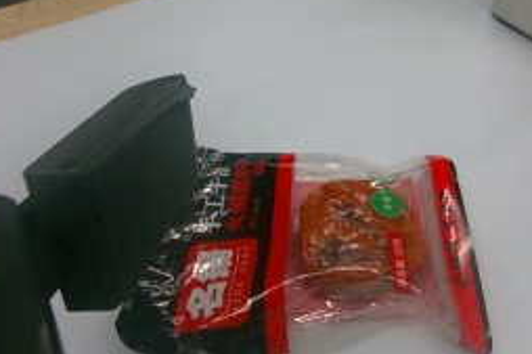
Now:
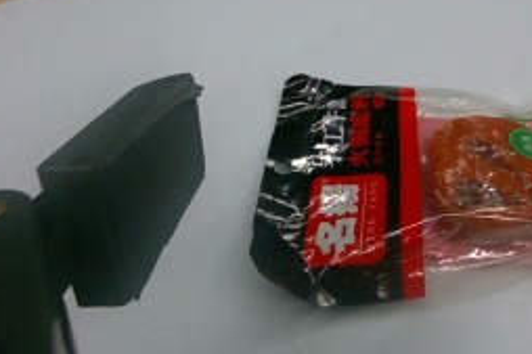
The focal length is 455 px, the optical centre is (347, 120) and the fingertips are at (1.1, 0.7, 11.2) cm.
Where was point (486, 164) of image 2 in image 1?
[349, 224]
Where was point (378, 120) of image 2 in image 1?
[256, 186]
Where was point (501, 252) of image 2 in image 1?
[356, 306]
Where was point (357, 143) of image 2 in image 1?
[235, 209]
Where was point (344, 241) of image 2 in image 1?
[213, 306]
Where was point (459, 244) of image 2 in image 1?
[319, 300]
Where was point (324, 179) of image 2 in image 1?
[201, 246]
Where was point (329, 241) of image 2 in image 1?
[199, 306]
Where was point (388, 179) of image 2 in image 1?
[260, 242]
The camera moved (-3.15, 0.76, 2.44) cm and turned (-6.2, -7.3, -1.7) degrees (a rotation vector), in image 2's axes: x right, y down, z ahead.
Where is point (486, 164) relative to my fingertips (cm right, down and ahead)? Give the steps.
Match in image 1: (349, 224)
Lens distortion: small
Corrected for the turn = (349, 224) rotated by (6.2, 7.3, 1.7) degrees = (404, 175)
Disparity in x = 404 - 486 = -82 px
Pixels from centre = 404 - 347 = 57 px
Depth = (focal length · move right - pixels from centre · move ahead) / disparity = (455 · (-3.15) - 57 · 2.44) / (-82) = (-1433.25 - 139.08) / (-82) = -1572.33 / (-82) = 19.2 cm
Right of the camera = (x - centre x) · depth / focal length = (486 - 347) · 19.2 / 455 = 5.9 cm
Down from the camera = (y - centre y) · depth / focal length = (164 - 120) · 19.2 / 455 = 1.9 cm
Offset = (right, down, depth) - fingertips = (5.9, 1.9, 19.2) - (1.1, 0.7, 11.2) = (4.8, 1.2, 8.0) cm
Between the fingers? no
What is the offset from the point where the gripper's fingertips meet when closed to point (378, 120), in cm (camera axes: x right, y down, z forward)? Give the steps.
Match in image 1: (256, 186)
Lens distortion: small
Corrected for the turn = (256, 186) rotated by (6.2, 7.3, 1.7) degrees = (315, 134)
Disparity in x = 315 - 378 = -63 px
Pixels from centre = 315 - 347 = -32 px
Depth = (focal length · move right - pixels from centre · move ahead) / disparity = (455 · (-3.15) - (-32) · 2.44) / (-63) = (-1433.25 - (-78.08)) / (-63) = -1355.17 / (-63) = 21.5 cm
Right of the camera = (x - centre x) · depth / focal length = (378 - 347) · 21.5 / 455 = 1.5 cm
Down from the camera = (y - centre y) · depth / focal length = (120 - 120) · 21.5 / 455 = 0.0 cm
Offset = (right, down, depth) - fingertips = (1.5, 0.0, 21.5) - (1.1, 0.7, 11.2) = (0.4, -0.7, 10.3) cm
Between the fingers? no
